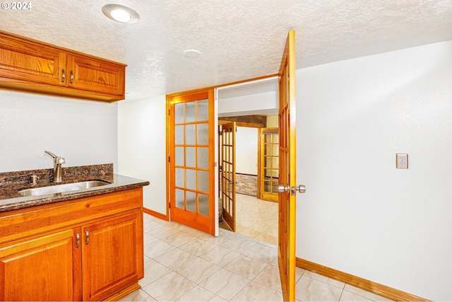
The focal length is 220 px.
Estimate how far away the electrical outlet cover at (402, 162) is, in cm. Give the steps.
Edge pixels: (402, 153), (402, 169)
Actual span ≈ 13.3 cm
Span in pixels = 169 - 153 = 16 px
Distance = focal length * actual span / span in pixels = 220 * 13.3 / 16 = 182.9 cm
